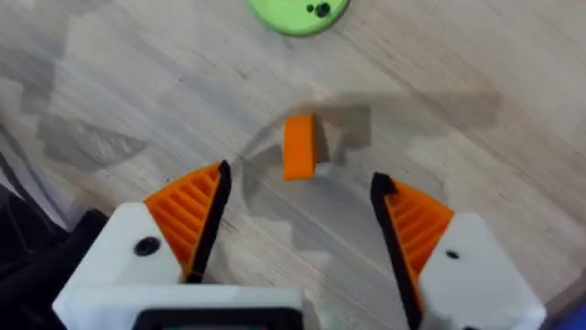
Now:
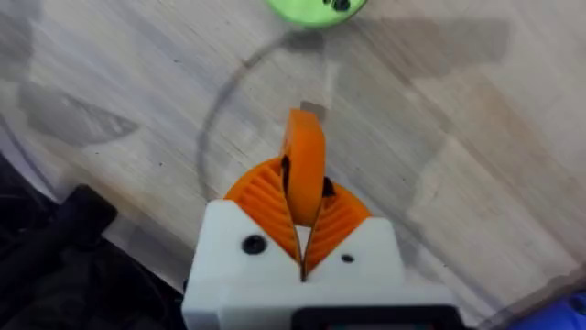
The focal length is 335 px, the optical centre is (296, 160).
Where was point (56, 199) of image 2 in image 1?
[66, 226]
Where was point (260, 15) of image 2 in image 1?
[254, 30]
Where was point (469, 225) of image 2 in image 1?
[481, 215]
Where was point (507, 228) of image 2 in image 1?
[522, 215]
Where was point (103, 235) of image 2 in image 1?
hidden
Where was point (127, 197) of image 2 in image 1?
hidden
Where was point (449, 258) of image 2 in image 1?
hidden
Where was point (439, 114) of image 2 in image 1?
[429, 102]
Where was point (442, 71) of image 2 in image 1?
[425, 61]
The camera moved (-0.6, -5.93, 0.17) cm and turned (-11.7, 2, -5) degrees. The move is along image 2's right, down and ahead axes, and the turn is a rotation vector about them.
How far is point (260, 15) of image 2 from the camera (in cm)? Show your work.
In image 1: (254, 30)
Lens distortion: small
Corrected for the turn = (254, 30) rotated by (11.7, -2, 5) degrees = (253, -62)
Parallax in y = -62 - 15 = -77 px
Pixels from centre = -62 - 160 = -222 px
Depth = (focal length * move down - pixels from centre * move ahead) / parallax = (335 * (-5.93) - (-222) * 0.17) / (-77) = (-1986.55 - (-37.74)) / (-77) = -1948.81 / (-77) = 25.3 cm
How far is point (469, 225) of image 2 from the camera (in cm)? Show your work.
In image 1: (481, 215)
Lens distortion: small
Corrected for the turn = (481, 215) rotated by (11.7, -2, 5) degrees = (461, 161)
Parallax in y = 161 - 225 = -64 px
Pixels from centre = 161 - 160 = 1 px
Depth = (focal length * move down - pixels from centre * move ahead) / parallax = (335 * (-5.93) - 1 * 0.17) / (-64) = (-1986.55 - 0.17) / (-64) = -1986.72 / (-64) = 31.0 cm
